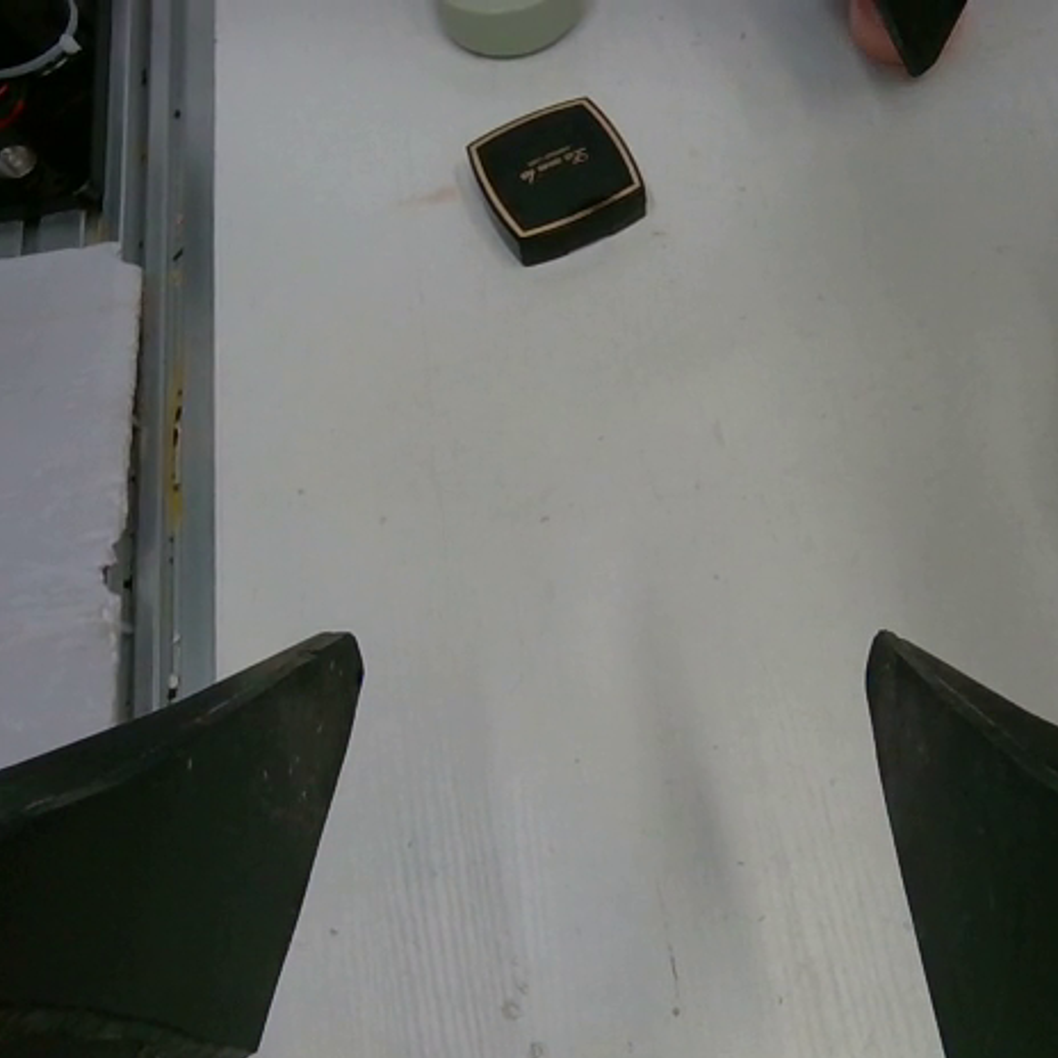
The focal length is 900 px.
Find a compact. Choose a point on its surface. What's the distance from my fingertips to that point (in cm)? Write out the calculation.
Where the fingertips would meet: pixel (610, 660), depth ~ 14.9 cm
Compact: pixel (559, 176), depth ~ 39.0 cm
Forward = object depth - fingertip depth = 39.0 - 14.9 = 24.1 cm
Right of the fingertips ~ -3.3 cm
Down from the fingertips ~ -18.5 cm
Distance = sqrt(forward**2 + right**2 + down**2) = sqrt(24.1**2 + (-3.3)**2 + (-18.5)**2) = 30.6 cm
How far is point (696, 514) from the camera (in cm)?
35.5
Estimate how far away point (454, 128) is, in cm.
42.6
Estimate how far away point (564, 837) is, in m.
0.316
